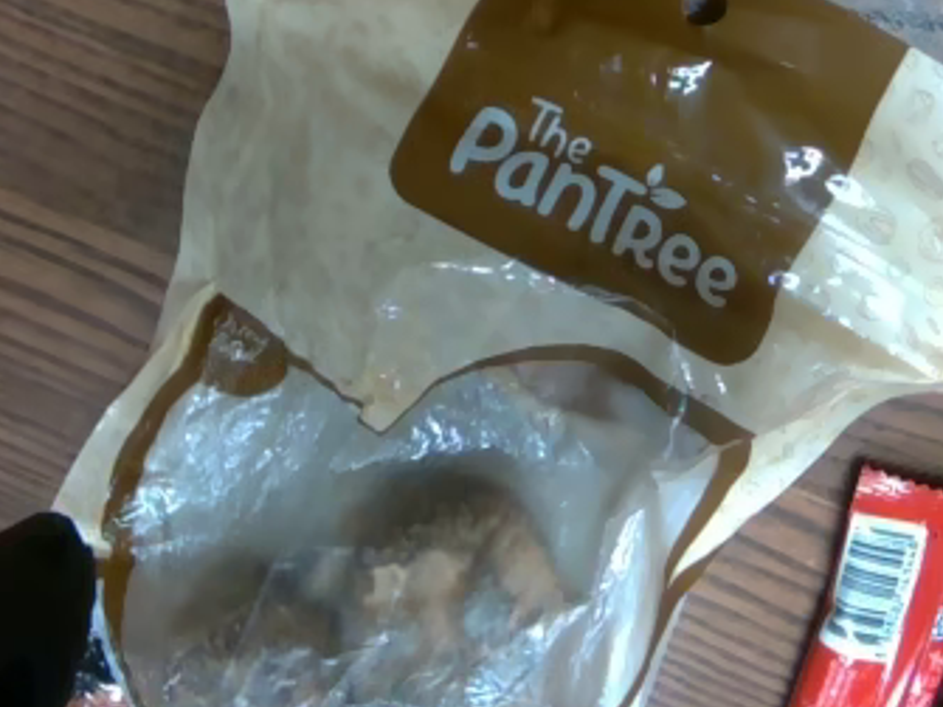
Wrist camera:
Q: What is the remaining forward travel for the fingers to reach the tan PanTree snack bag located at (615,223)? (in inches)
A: Roughly 3 in
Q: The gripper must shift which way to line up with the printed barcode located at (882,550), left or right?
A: Right
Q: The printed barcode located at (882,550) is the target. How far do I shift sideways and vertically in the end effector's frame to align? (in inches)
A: Right by 3 in, then down by 3 in
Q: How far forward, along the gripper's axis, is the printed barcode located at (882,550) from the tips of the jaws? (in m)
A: Roughly 0.07 m
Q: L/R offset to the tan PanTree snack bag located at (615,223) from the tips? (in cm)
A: Right by 1 cm
